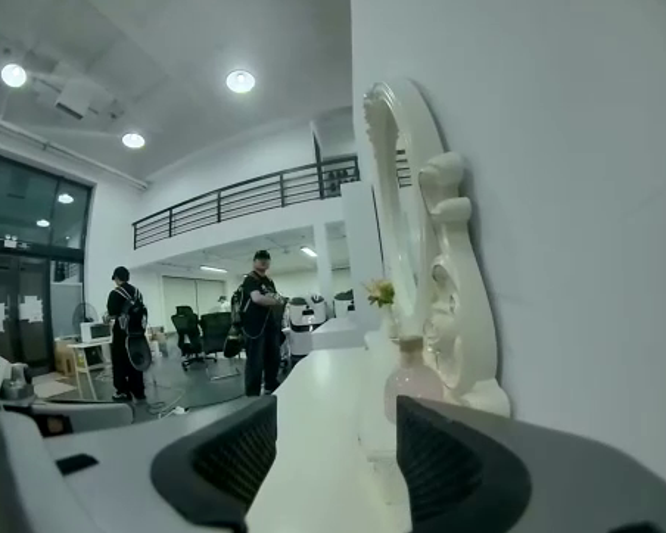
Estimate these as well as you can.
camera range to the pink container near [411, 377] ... 9.3 in.
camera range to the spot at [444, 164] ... 10.1 in.
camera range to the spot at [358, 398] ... 18.5 in.
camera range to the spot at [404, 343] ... 9.8 in.
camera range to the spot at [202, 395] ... 85.3 in.
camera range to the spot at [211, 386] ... 96.7 in.
